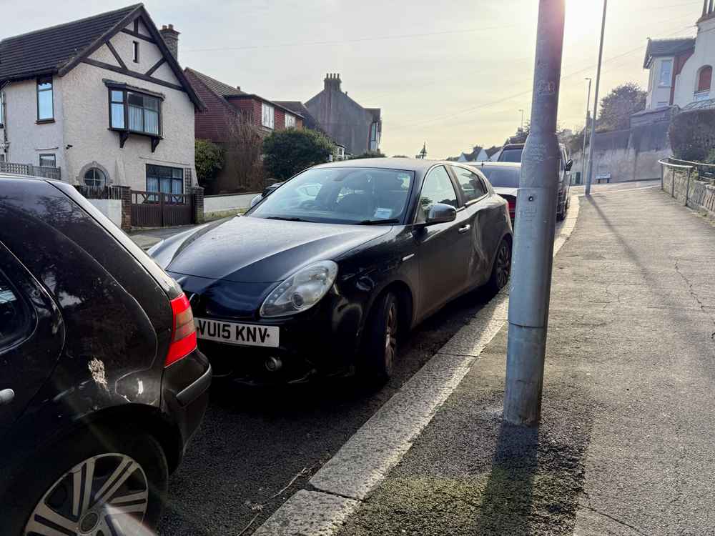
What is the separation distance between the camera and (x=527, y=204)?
3.24m

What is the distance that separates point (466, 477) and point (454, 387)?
118 centimetres

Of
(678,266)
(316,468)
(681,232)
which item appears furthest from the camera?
(681,232)

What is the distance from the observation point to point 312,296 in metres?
3.46

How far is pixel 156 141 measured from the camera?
2656 centimetres

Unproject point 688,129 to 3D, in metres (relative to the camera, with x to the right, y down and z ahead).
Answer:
(23.56, -9.83, 40.78)

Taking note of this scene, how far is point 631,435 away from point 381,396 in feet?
5.08

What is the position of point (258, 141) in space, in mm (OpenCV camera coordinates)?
(-5675, -7232, 32875)

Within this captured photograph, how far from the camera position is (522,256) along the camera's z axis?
3279mm

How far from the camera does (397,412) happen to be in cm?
363

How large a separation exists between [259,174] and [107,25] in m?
10.5

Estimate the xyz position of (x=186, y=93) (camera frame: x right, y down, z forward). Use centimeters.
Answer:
(-860, -874, 2880)

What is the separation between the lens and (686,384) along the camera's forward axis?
402 cm

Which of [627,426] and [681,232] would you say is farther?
[681,232]

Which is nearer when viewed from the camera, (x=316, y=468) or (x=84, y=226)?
(x=84, y=226)

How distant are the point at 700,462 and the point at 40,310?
3.14 m

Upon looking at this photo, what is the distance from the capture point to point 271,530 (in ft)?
8.11

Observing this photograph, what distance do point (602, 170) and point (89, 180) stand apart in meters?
47.7

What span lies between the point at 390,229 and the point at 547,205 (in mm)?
1390

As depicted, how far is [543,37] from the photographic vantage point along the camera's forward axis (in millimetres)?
3133

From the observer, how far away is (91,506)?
6.36 feet

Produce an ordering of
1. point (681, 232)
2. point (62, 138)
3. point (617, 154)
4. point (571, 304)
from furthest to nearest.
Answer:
point (617, 154) > point (62, 138) > point (681, 232) > point (571, 304)

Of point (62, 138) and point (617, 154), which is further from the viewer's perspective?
point (617, 154)
